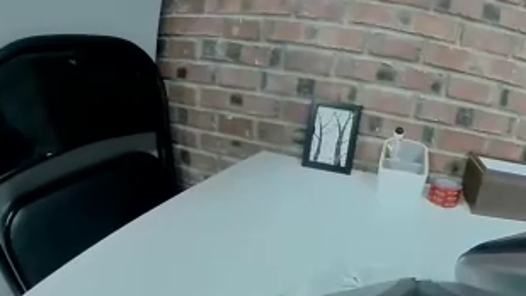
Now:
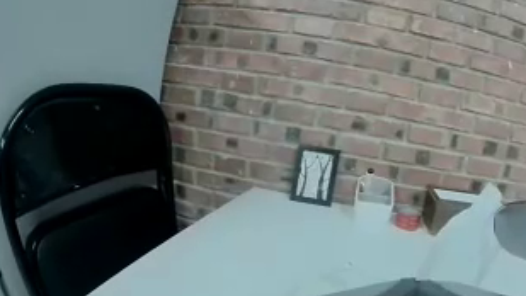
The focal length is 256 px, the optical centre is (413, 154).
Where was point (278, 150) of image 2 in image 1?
[288, 106]
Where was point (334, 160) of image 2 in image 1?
[355, 118]
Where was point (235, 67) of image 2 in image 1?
[239, 11]
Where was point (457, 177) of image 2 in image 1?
[505, 143]
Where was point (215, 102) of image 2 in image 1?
[217, 54]
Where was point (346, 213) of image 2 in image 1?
[368, 183]
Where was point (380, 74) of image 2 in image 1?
[412, 10]
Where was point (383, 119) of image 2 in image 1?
[416, 68]
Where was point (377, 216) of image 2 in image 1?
[406, 189]
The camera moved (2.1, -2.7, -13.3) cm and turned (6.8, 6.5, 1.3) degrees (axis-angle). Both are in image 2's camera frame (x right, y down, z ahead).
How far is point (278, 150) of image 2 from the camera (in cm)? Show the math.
Same point in image 1: (288, 106)
Lens distortion: too large to triangulate
Depth ≈ 65.6 cm
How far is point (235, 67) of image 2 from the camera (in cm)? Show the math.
Same point in image 1: (239, 11)
Lens distortion: too large to triangulate
Depth ≈ 60.2 cm
